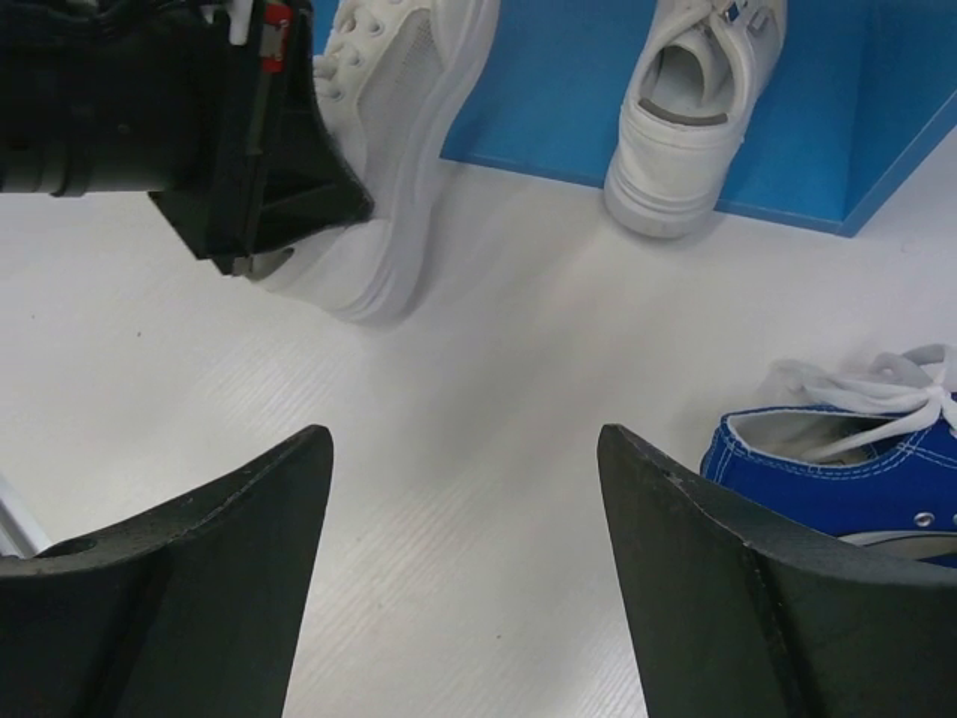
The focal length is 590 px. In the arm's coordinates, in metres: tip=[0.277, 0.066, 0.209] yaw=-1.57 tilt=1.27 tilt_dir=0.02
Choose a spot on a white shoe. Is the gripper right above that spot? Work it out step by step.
White shoe: at (712, 51)
Going straight down, the gripper lands at: (493, 534)
Offset right in the image ≈ 0.136 m
Offset up in the image ≈ 0.263 m
Image right, in the arm's axes = (cos(yaw), sin(yaw)) = (cos(-1.57), sin(-1.57)) = (0.001, -1.000)
Image up, in the arm's axes = (-sin(yaw), cos(yaw)) = (1.000, 0.001)
Move = offset right × image right + offset up × image up = 0.136 × (0.001, -1.000) + 0.263 × (1.000, 0.001) = (0.263, -0.136) m
New position = tip + move = (0.277, 0.066) + (0.263, -0.136) = (0.540, -0.070) m
Distance to move = √(0.263² + (-0.136)²) = 0.296 m
Lined up (within 0.02 m)? 0.296 ≥ 0.02, so no
